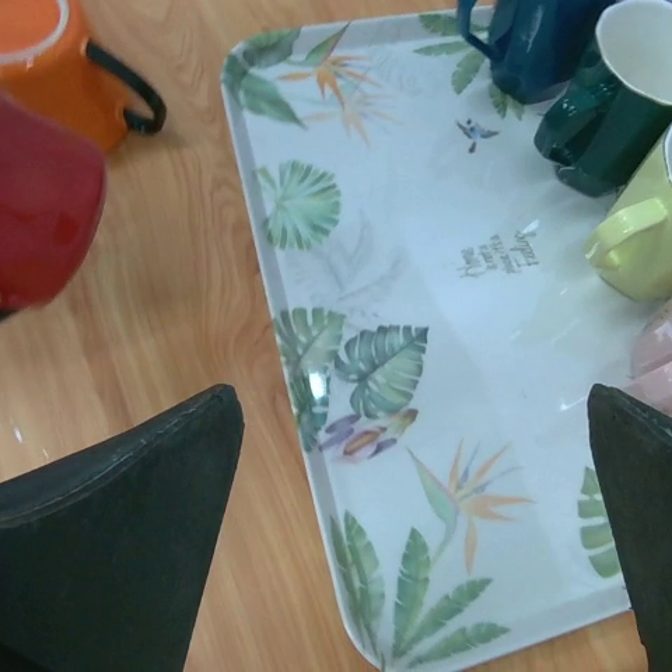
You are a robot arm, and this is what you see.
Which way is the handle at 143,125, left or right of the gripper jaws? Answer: For the handle at 143,125, it's left.
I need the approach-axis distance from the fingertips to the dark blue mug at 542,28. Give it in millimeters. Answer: The dark blue mug at 542,28: 329 mm.
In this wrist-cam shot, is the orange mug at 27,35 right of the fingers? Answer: no
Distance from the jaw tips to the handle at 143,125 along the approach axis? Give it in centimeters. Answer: 28.7 cm or so.
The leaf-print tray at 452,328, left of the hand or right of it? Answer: From what I can see, right.
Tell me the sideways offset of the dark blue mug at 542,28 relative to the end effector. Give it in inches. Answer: Just about 3.4 in to the right.
